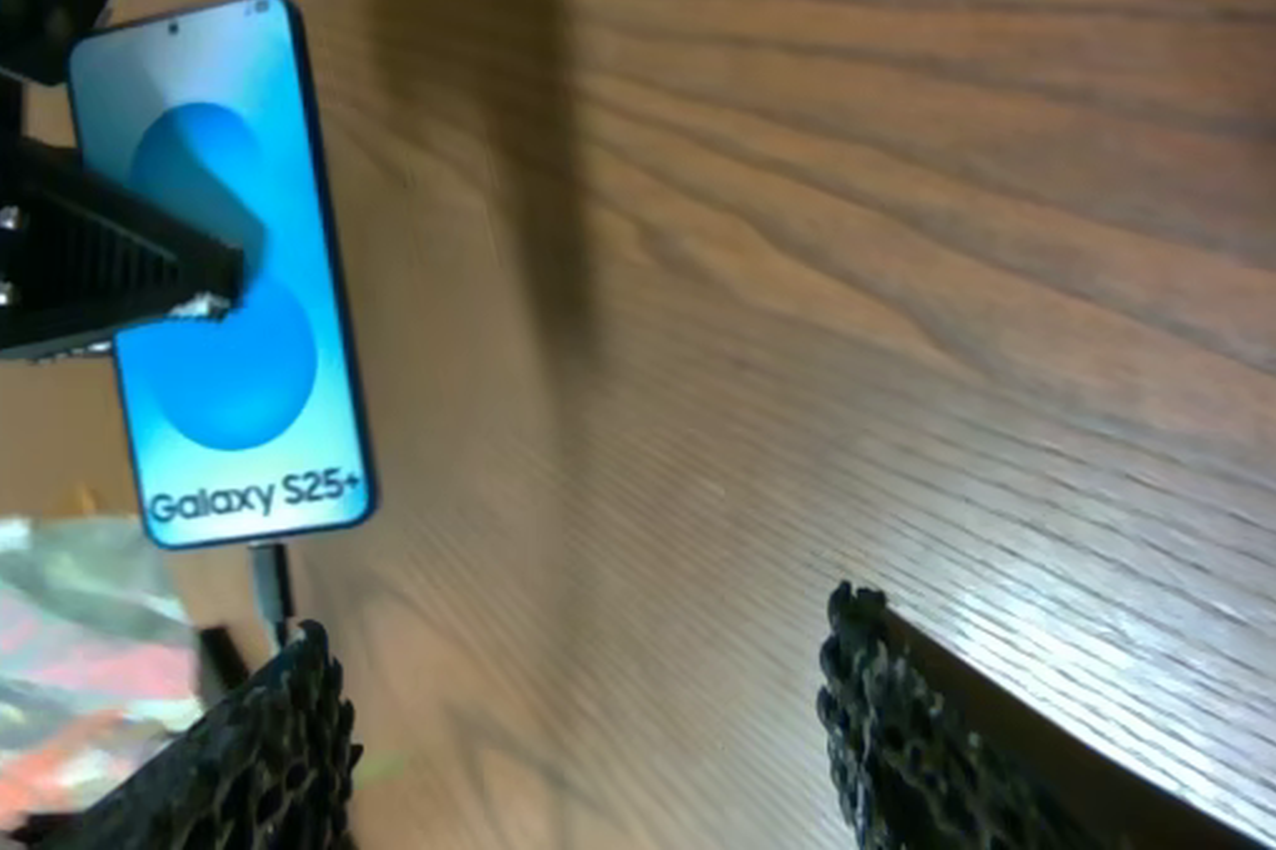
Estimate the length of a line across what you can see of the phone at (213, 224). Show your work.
Real size ≈ 15.4 cm
Edge pixels: (178, 13), (266, 537)
Size in the image = √((266 − 178)² + (537 − 13)²) = 531 px
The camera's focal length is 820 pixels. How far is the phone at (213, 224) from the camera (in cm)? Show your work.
Distance from the camera = focal length × real size ÷ size in the image = 820 × 15.4 ÷ 531 = 23.8 cm
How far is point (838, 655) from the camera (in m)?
0.090
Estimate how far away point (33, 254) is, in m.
0.228
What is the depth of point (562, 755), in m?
0.293
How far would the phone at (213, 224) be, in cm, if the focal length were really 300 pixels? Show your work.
Distance from the camera = focal length × real size ÷ size in the image = 300 × 15.4 ÷ 531 = 8.7 cm
